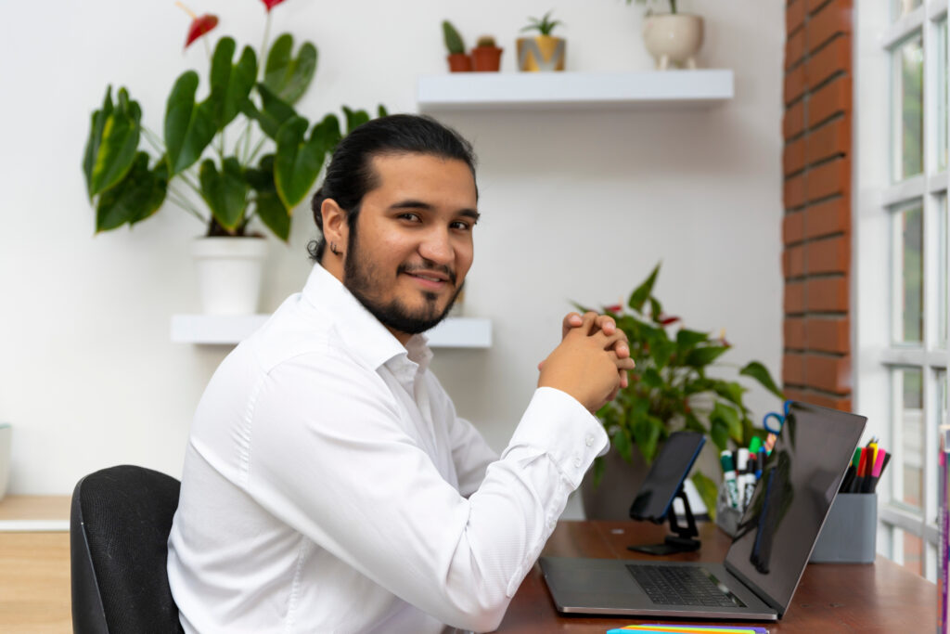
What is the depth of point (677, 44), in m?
2.32
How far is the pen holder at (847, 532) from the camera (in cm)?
145.7
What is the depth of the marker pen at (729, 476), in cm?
164.4
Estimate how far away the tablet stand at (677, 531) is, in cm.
159.3
